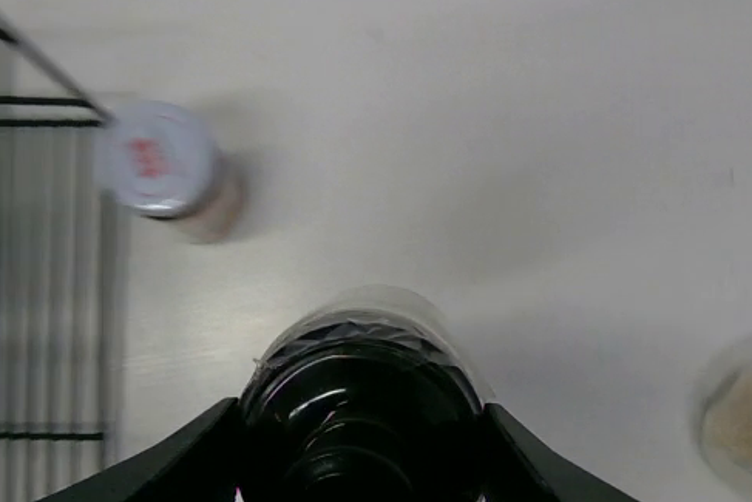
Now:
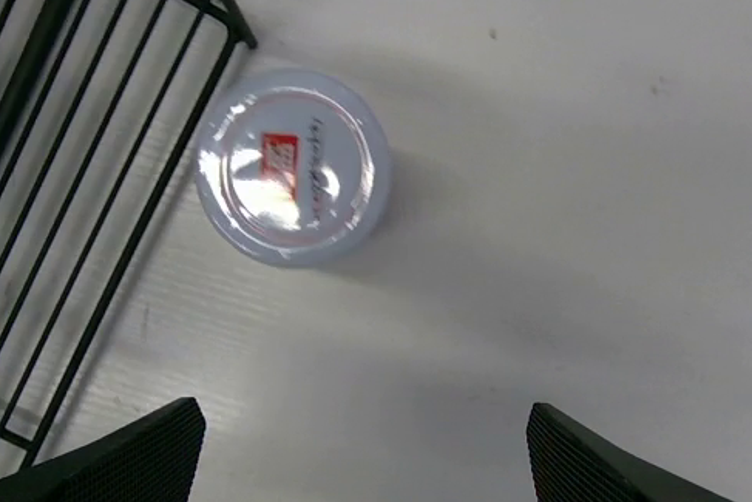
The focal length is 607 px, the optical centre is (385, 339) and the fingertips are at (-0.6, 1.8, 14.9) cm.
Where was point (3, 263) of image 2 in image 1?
[21, 337]
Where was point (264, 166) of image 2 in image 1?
[148, 170]
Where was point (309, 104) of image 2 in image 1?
[154, 123]
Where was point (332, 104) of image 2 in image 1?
[166, 117]
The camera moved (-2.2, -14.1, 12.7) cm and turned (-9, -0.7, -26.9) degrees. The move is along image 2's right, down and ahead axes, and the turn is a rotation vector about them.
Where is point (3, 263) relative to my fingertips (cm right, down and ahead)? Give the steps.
Same point in image 1: (21, 337)
Lens distortion: small
Without the rotation = (21, 337) rotated by (9, 0.7, 26.9) degrees = (82, 76)
Shift in y = 76 - 263 = -187 px
Pixels from centre = 76 - 339 = -263 px
Depth = (focal length * move down - pixels from centre * move ahead) / shift = (607 * (-14.1) - (-263) * 12.7) / (-187) = (-8558.7 - (-3340.1)) / (-187) = -5218.6 / (-187) = 27.9 cm
Right of the camera ≈ -17.8 cm
Down from the camera ≈ -3.5 cm
Offset = (right, down, depth) - fingertips = (-17.8, -3.5, 27.9) - (-0.6, 1.8, 14.9) = (-17.2, -5.3, 13.0) cm
Would closing now pinch that exact spot? no
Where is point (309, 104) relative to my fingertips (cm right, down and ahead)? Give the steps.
Same point in image 1: (154, 123)
Lens distortion: small
Without the rotation = (154, 123) rotated by (9, 0.7, 26.9) degrees = (299, -77)
Shift in y = -77 - 104 = -181 px
Pixels from centre = -77 - 339 = -416 px
Depth = (focal length * move down - pixels from centre * move ahead) / shift = (607 * (-14.1) - (-416) * 12.7) / (-181) = (-8558.7 - (-5283.2)) / (-181) = -3275.5 / (-181) = 18.1 cm
Right of the camera = (x - centre x) * depth / focal length = (309 - 385) * 18.1 / 607 = -2.3 cm
Down from the camera = (y - centre y) * depth / focal length = (104 - 339) * 18.1 / 607 = -7.0 cm
Offset = (right, down, depth) - fingertips = (-2.3, -7.0, 18.1) - (-0.6, 1.8, 14.9) = (-1.7, -8.8, 3.2) cm
Would closing now pinch that exact spot? no
